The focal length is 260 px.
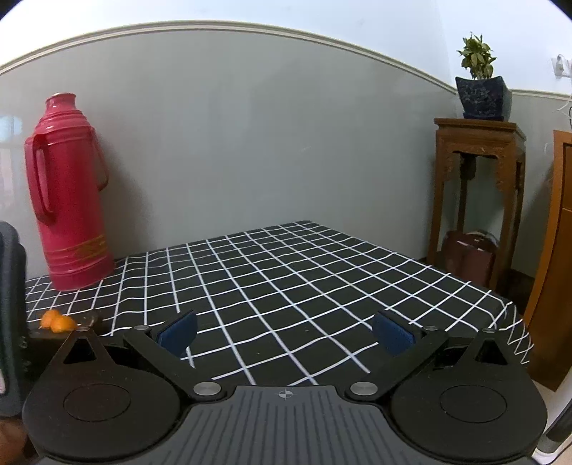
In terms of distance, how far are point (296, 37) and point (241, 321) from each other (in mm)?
717

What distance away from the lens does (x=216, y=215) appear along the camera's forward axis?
0.609 metres

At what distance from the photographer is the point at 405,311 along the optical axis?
292mm

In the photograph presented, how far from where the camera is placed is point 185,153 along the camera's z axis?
539 mm

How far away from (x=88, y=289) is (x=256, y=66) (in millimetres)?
613

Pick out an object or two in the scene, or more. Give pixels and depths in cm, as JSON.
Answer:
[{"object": "potted plant", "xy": [480, 82], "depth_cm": 58.5}, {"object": "wooden stand", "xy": [507, 173], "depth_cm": 58.9}]

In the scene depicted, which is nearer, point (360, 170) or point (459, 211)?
point (360, 170)

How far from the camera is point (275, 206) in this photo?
2.214 ft

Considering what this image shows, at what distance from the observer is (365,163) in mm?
780

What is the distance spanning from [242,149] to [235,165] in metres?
0.042

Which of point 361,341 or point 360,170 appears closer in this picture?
point 361,341

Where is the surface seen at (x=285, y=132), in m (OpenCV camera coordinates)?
(0.000, -0.293, 0.634)

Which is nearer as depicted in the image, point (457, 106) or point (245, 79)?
point (245, 79)

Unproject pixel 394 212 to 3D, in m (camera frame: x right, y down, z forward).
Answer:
(0.388, -0.129, 0.898)

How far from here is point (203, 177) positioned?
1.879 feet

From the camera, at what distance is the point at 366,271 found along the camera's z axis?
0.402 metres

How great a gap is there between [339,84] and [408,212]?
0.534m

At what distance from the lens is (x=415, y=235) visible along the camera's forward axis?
100.3 cm
